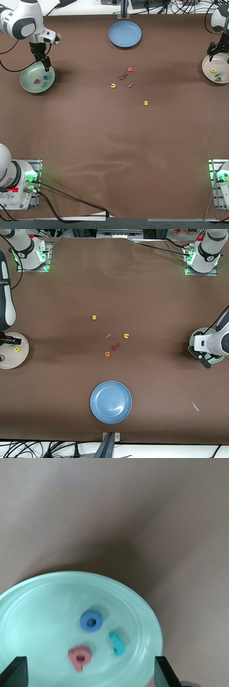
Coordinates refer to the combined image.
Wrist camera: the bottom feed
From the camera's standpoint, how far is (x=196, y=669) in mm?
295

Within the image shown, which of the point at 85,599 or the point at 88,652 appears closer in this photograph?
the point at 85,599

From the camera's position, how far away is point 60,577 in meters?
0.195

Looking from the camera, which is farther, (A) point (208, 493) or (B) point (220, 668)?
(B) point (220, 668)

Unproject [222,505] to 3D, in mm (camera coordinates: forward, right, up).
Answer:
(219, 107, 66)

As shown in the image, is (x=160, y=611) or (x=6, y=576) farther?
(x=160, y=611)

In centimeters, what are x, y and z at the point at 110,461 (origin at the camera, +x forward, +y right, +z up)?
(18.9, -0.4, 9.6)

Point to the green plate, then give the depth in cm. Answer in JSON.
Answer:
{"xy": [9, 621], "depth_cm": 21.9}

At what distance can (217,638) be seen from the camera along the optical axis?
0.280 meters

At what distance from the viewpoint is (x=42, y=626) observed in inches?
9.07

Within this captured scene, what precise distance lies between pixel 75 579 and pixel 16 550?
0.208ft

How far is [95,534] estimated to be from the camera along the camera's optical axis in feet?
0.685

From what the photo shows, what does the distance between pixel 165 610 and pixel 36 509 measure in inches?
6.86

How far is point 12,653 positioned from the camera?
23.5 centimetres

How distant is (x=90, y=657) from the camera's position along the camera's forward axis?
24.8 cm

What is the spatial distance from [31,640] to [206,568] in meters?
0.211

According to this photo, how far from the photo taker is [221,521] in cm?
22.4

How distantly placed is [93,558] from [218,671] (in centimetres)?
24.4
